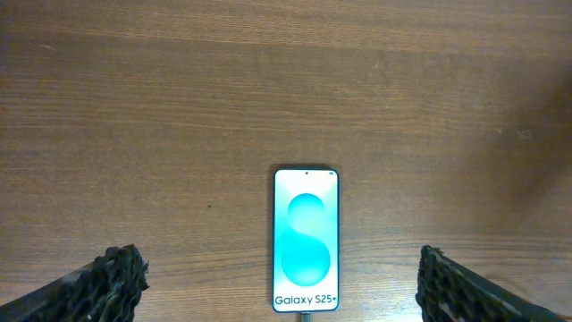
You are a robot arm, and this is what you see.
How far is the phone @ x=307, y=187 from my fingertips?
Around 237 mm, I'd say.

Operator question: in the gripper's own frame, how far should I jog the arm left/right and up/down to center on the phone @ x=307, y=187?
The gripper should go 23 mm right and 100 mm down.

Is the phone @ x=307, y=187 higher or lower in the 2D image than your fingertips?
In the 2D image, the phone @ x=307, y=187 appears higher than the fingertips.

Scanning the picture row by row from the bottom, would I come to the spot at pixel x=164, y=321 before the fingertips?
Yes.

